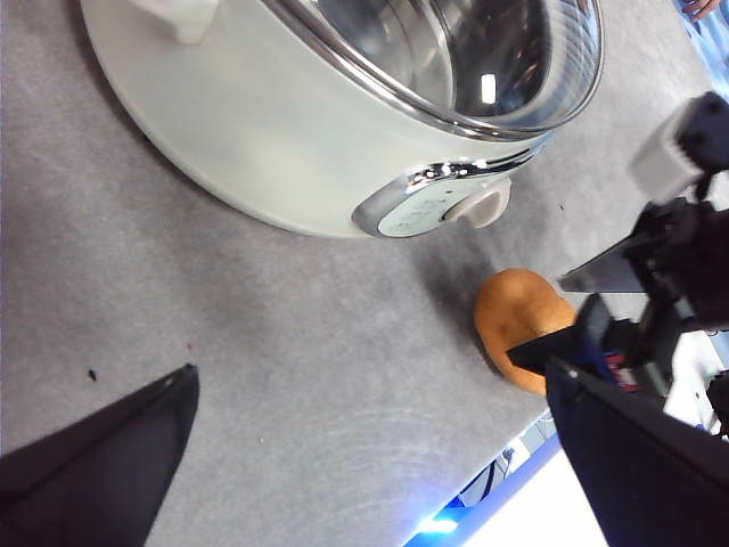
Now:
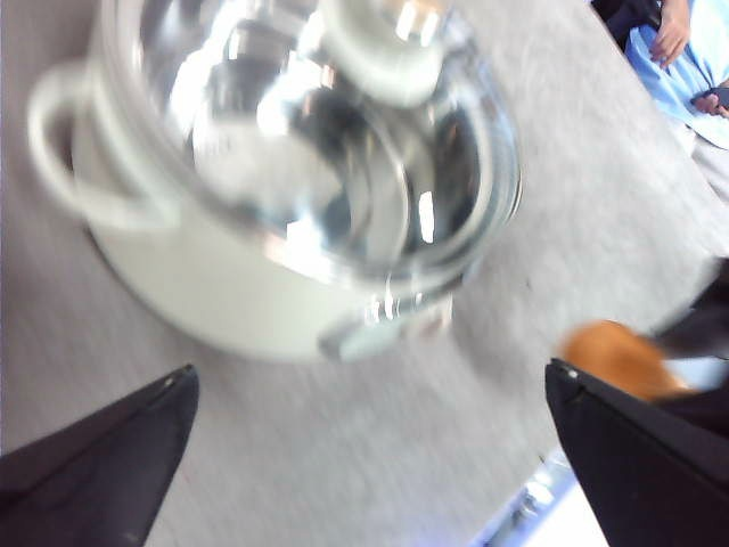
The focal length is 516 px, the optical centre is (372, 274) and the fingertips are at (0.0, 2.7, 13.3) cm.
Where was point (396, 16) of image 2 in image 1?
out of view
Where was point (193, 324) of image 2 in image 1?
[214, 184]
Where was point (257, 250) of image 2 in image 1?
[311, 44]
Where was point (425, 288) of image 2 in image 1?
[489, 154]
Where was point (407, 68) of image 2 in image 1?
out of view
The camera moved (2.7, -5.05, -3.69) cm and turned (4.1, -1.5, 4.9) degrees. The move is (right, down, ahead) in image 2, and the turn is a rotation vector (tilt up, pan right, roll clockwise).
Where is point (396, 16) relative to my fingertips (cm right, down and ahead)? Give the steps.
In image 1: out of view, so can't triangulate
Estimated depth ≈ 22.6 cm
Right of the camera = (x - centre x) * depth / focal length = (396 - 372) * 22.6 / 516 = 1.1 cm
Down from the camera = (y - centre y) * depth / focal length = (16 - 274) * 22.6 / 516 = -11.3 cm
From the fingertips = (right, down, depth) - fingertips = (1.1, -11.3, 22.6) - (0.0, 2.7, 13.3) = (1.1, -14.0, 9.3) cm
Between the fingers? no
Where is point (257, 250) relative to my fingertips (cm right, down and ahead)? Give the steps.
In image 1: (311, 44)
Lens distortion: small
With the camera's turn undone = (311, 44) rotated by (-4.1, 1.5, -4.9) degrees = (309, 93)
Parallax in y = 93 - 250 = -157 px
Pixels from centre = 93 - 274 = -181 px
Depth = (focal length * move down - pixels from centre * move ahead) / parallax = (516 * (-5.05) - (-181) * (-3.69)) / (-157) = (-2605.8 - 667.89) / (-157) = -3273.69 / (-157) = 20.9 cm
Right of the camera = (x - centre x) * depth / focal length = (257 - 372) * 20.9 / 516 = -4.7 cm
Down from the camera = (y - centre y) * depth / focal length = (250 - 274) * 20.9 / 516 = -1.0 cm
From the fingertips = (right, down, depth) - fingertips = (-4.7, -1.0, 20.9) - (0.0, 2.7, 13.3) = (-4.7, -3.7, 7.6) cm
Between the fingers? no
